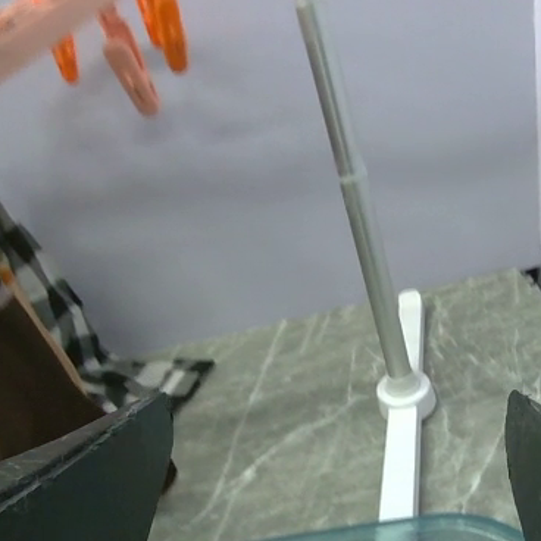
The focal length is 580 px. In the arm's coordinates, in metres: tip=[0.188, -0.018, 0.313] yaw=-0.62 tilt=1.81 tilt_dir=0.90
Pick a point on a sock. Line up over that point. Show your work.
Sock: pixel (2, 369)
Spot straight below the gripper: below the picture
Offset right in the picture ≈ -0.265 m
Offset up in the picture ≈ 0.196 m
Picture right, in the arm's axes = (cos(yaw), sin(yaw)) = (cos(-0.62), sin(-0.62)) = (0.814, -0.581)
Picture up, in the arm's axes = (-sin(yaw), cos(yaw)) = (0.581, 0.814)
Move = offset right × picture right + offset up × picture up = -0.265 × (0.814, -0.581) + 0.196 × (0.581, 0.814) = (-0.102, 0.314) m
Target = tip + move = (0.188, -0.018) + (-0.102, 0.314) = (0.086, 0.296) m
Length of the move = √((-0.102)² + 0.314²) = 0.330 m
Lined up before the move (within 0.02 m)? 0.330 ≥ 0.02, so no
